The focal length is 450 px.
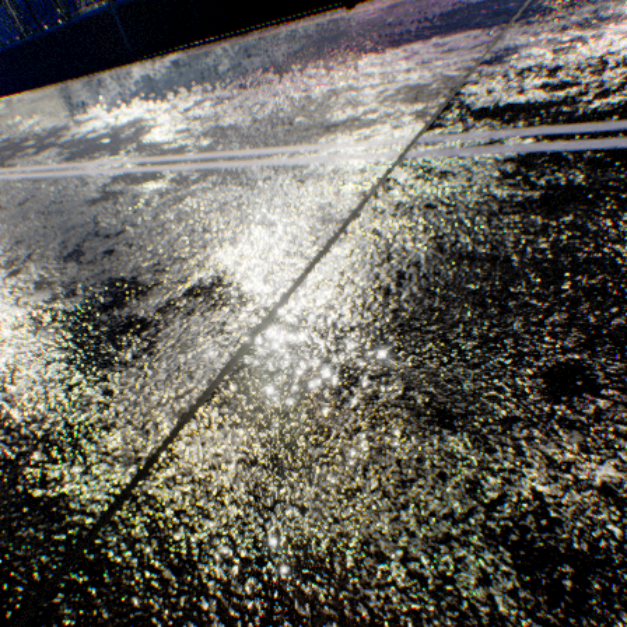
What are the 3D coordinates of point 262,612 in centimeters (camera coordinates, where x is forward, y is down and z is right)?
(128, 92, -16)

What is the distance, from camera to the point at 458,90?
180 inches

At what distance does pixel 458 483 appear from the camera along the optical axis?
149 centimetres

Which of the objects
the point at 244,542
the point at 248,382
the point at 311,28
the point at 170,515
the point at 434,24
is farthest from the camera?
the point at 311,28

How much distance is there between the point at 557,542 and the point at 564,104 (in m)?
3.31

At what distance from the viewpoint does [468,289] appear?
7.35 ft

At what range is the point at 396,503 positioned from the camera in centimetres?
147

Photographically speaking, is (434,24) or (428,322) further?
(434,24)

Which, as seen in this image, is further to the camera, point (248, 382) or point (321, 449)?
point (248, 382)

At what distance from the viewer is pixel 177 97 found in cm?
784

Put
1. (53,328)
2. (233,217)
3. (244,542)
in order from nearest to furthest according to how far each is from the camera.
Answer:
(244,542), (53,328), (233,217)

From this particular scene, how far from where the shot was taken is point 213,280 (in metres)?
2.88

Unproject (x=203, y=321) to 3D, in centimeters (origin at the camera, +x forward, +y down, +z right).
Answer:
(255, 5, -64)

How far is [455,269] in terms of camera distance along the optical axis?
2.38 m

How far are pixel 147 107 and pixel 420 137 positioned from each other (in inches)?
235

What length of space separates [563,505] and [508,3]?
22.6ft

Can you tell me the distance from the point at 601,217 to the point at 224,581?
2.42m

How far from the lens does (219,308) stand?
2.62 meters

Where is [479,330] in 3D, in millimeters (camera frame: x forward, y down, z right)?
(2008, 86, 707)

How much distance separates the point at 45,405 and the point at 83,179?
4133 millimetres

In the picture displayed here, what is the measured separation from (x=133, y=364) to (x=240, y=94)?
17.9 ft

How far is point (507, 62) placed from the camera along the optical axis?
462cm

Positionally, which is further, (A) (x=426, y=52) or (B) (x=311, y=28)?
(B) (x=311, y=28)
